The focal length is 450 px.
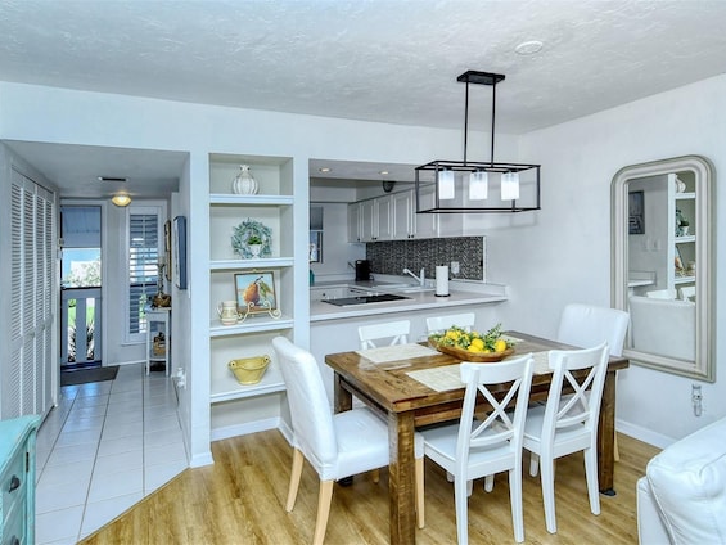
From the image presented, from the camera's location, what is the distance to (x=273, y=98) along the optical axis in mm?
2908

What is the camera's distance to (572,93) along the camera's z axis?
9.63 feet

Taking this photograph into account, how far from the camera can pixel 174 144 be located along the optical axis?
291cm

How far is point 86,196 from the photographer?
511 centimetres

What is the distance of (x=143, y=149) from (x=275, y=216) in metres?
1.10

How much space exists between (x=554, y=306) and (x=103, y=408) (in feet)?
13.5

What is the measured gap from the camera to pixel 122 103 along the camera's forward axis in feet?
9.13

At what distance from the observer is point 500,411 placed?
2.09 m

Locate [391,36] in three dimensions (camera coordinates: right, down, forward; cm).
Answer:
(13, -109, 210)

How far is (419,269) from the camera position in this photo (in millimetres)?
5735

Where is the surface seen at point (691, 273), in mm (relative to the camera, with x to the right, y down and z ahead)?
(2114, 4, 2903)

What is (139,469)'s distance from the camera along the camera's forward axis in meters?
2.99

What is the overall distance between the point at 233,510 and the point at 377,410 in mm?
993

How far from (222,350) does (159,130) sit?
1641mm

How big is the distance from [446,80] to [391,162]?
1005 millimetres

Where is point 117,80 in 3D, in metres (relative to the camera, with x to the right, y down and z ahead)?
(-1.37, -1.07, 2.55)

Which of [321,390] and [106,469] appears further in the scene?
[106,469]

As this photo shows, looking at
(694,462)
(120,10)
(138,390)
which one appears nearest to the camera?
(694,462)

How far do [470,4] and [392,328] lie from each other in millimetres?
1937

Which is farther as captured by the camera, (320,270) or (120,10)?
(320,270)

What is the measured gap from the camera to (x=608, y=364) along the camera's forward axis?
248 centimetres

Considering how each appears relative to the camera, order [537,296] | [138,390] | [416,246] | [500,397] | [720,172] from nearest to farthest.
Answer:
[500,397], [720,172], [537,296], [138,390], [416,246]

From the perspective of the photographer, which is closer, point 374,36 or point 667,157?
point 374,36
